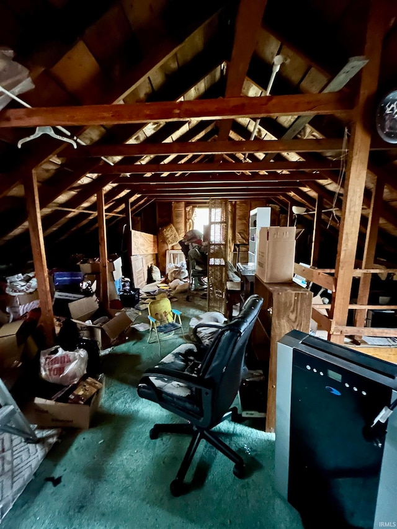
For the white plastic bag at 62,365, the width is 35 cm.
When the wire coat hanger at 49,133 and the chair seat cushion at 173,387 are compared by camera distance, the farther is the wire coat hanger.
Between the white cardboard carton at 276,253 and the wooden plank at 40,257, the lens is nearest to the white cardboard carton.
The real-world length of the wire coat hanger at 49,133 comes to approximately 36 cm.
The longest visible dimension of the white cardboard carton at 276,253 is 37 cm.
